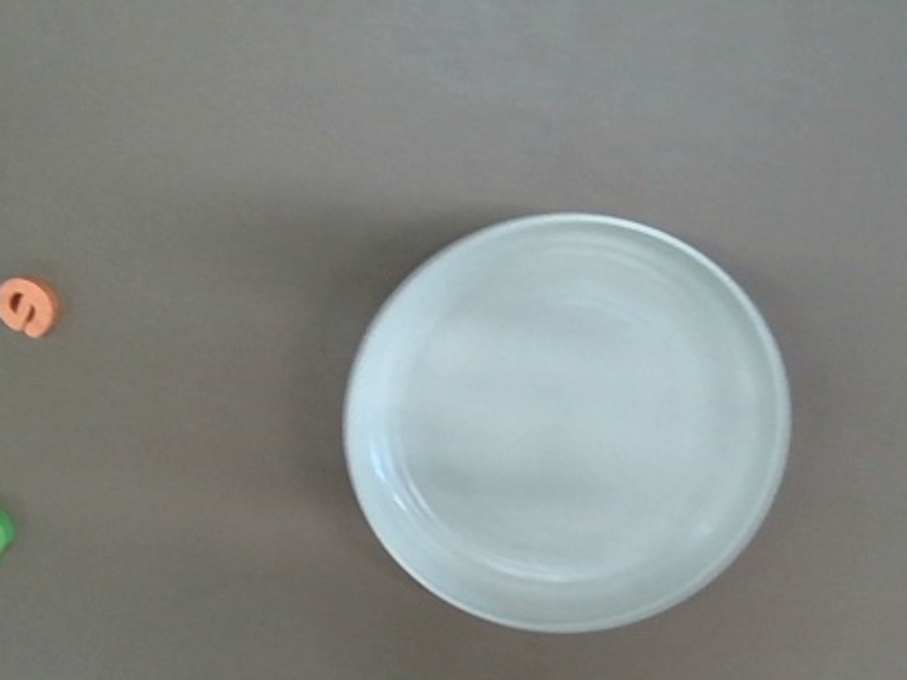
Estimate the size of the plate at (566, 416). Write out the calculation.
Physical size ≈ 19.7 cm
Opposite edges: (345, 422), (788, 422)
Apparent size = 788 − 345 = 443 px
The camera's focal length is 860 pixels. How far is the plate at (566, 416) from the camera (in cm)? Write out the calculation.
Depth = focal length × physical size / apparent size = 860 × 19.7 / 443 = 38.2 cm
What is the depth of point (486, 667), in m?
0.457
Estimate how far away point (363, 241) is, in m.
0.380
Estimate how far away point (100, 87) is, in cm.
36.0
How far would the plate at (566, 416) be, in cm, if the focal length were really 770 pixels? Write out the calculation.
Depth = focal length × physical size / apparent size = 770 × 19.7 / 443 = 34.2 cm
